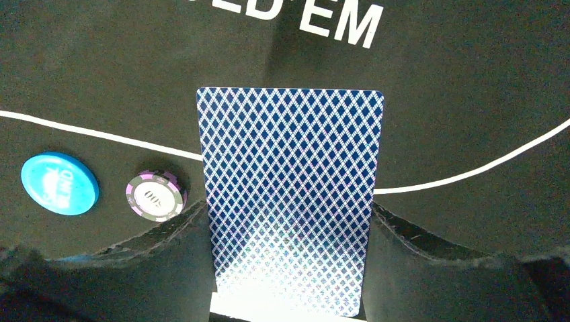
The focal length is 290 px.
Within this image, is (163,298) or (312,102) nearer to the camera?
(163,298)

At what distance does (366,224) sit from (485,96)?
13.1 cm

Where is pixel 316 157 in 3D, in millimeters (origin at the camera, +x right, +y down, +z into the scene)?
(10, -1, 102)

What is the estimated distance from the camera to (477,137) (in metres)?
0.187

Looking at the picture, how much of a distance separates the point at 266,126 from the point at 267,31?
85mm

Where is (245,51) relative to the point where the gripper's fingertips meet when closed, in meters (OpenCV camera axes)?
(-0.023, -0.081, 0.017)

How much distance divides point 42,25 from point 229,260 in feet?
0.559

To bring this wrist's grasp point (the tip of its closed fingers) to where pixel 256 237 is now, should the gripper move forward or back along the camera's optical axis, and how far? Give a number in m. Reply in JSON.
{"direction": "back", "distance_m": 0.036}

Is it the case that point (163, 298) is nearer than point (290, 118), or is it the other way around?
point (163, 298)

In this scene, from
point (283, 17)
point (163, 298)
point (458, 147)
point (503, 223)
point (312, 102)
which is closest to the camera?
point (163, 298)

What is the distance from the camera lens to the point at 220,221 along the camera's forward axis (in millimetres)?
114

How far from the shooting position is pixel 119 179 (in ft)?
0.679

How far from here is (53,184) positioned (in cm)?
20.3

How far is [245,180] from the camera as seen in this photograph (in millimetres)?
107

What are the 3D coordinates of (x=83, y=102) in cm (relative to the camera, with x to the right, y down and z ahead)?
(-12.9, -3.8, 18.2)

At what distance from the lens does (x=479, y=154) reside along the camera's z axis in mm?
193

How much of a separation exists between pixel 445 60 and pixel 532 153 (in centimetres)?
9.3

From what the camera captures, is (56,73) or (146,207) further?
(146,207)

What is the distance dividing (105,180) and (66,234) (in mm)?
70

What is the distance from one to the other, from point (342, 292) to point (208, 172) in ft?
0.236

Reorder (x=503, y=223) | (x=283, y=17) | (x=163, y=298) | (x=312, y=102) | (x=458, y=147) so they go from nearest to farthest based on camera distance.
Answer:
(x=163, y=298) < (x=312, y=102) < (x=283, y=17) < (x=458, y=147) < (x=503, y=223)

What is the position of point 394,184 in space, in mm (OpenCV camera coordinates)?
(75, 16, 204)

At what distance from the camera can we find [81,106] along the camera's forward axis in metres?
0.183

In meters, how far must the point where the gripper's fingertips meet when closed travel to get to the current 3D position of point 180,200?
0.092

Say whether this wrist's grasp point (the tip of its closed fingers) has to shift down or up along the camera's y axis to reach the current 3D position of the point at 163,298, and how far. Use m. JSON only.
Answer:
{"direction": "down", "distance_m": 0.018}

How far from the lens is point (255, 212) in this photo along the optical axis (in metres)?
0.110

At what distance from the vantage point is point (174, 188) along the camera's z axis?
0.198m
